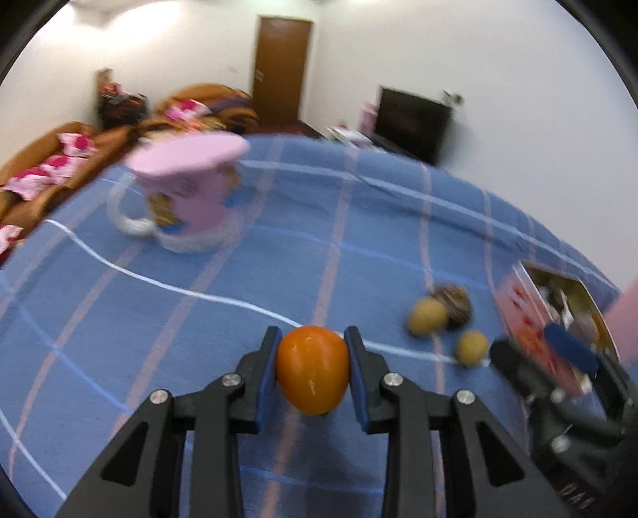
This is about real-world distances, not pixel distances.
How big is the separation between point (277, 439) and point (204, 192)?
16.7 centimetres

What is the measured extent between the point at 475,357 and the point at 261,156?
298 mm

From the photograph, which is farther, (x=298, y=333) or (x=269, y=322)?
(x=269, y=322)

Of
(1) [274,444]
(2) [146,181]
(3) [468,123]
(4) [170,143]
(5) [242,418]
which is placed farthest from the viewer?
(3) [468,123]

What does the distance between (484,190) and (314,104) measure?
3.868 meters

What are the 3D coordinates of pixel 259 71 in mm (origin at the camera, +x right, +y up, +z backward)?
(-814, 3144, -2804)

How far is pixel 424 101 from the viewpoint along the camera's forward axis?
46.28 inches

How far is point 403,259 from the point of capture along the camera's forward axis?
0.220 m

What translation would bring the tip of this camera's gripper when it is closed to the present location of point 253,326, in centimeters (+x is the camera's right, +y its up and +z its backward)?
(-3.6, 0.1, -1.7)

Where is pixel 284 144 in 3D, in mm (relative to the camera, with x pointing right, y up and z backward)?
(-34, 157, -268)

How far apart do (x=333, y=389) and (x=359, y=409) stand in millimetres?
20

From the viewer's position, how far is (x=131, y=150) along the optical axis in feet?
6.906

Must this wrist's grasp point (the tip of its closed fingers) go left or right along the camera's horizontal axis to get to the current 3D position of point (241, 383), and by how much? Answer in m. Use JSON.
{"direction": "left", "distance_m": 0.024}

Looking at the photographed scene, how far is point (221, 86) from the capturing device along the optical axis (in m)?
2.614

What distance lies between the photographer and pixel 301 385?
90 mm

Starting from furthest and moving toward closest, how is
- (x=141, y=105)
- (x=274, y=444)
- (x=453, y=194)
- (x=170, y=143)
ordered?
(x=141, y=105)
(x=453, y=194)
(x=170, y=143)
(x=274, y=444)

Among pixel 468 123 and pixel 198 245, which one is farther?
pixel 468 123

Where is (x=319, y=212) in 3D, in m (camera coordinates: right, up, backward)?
(0.008, 0.062, -0.247)

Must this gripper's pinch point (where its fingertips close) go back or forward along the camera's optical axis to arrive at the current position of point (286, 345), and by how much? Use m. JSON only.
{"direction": "back", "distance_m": 0.030}

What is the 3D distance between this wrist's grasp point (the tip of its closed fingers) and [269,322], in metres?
0.034

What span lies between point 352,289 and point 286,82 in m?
4.264

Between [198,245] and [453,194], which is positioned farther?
[453,194]

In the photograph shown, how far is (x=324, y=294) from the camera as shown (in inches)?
6.97

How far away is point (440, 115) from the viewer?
1099 mm

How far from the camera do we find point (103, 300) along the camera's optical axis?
13.8 cm

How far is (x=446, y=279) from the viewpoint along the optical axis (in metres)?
0.212

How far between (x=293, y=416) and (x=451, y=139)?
1.719 m
